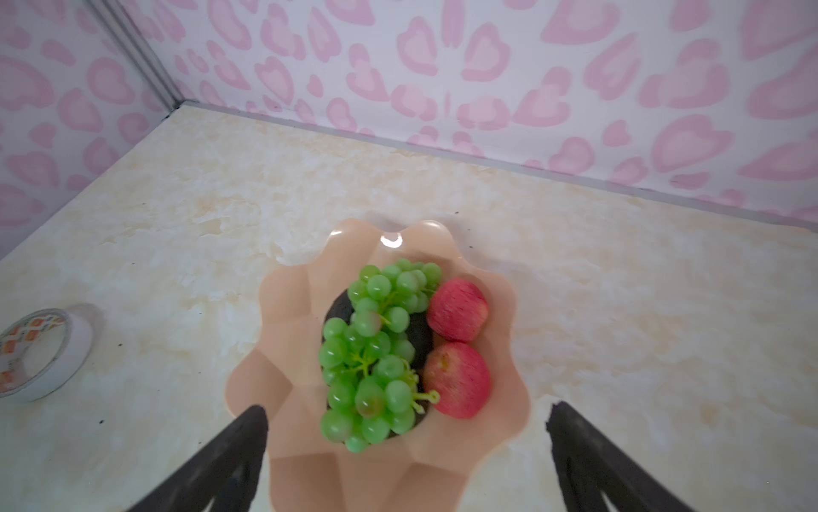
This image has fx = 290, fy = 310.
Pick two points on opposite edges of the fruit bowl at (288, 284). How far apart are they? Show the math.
Actual span ≈ 23.8 cm
Opposite edges: (237, 365), (516, 365)
Apparent span = 516 - 237 = 279 px
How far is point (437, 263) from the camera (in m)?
0.306
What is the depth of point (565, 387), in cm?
27.5
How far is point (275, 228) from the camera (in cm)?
39.8
